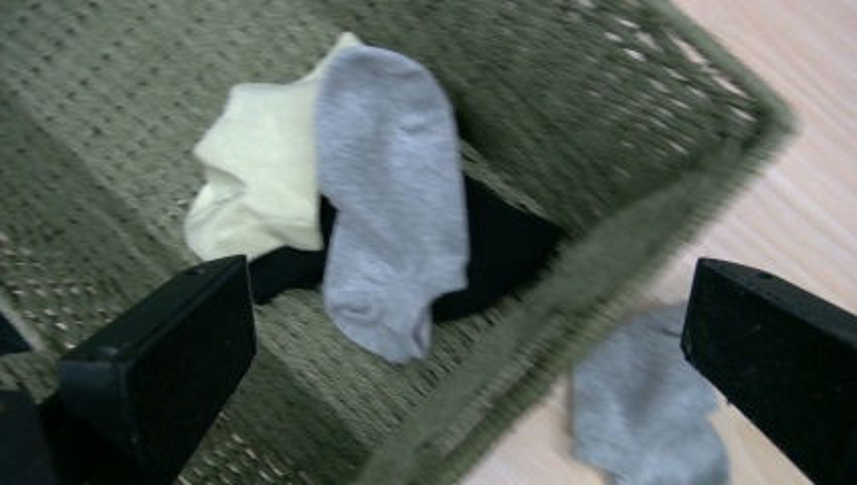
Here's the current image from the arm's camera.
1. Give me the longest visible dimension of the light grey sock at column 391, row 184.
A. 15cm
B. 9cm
A. 15cm
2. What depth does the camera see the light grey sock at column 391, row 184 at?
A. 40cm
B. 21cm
B. 21cm
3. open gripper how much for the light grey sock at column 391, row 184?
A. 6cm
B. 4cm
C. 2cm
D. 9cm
A. 6cm
